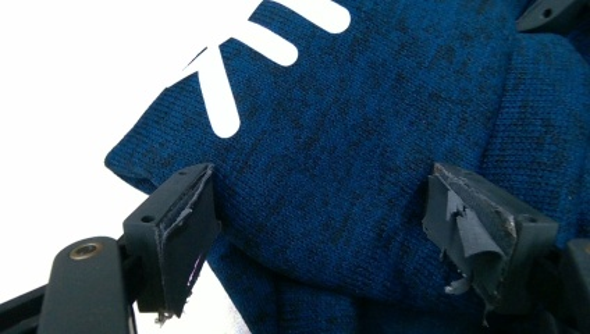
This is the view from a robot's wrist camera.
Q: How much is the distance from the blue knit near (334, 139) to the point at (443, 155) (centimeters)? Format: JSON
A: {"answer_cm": 3.7}
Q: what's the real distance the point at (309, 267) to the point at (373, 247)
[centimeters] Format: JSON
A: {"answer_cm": 2.2}
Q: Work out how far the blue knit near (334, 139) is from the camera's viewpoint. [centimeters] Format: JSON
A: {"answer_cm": 10.7}
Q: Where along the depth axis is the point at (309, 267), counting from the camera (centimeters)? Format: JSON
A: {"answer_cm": 9.7}
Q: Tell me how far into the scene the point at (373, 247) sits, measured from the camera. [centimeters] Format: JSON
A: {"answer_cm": 9.8}
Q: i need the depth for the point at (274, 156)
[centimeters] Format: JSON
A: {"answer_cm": 10.3}
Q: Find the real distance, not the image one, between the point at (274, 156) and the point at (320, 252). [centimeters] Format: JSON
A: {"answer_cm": 3.5}
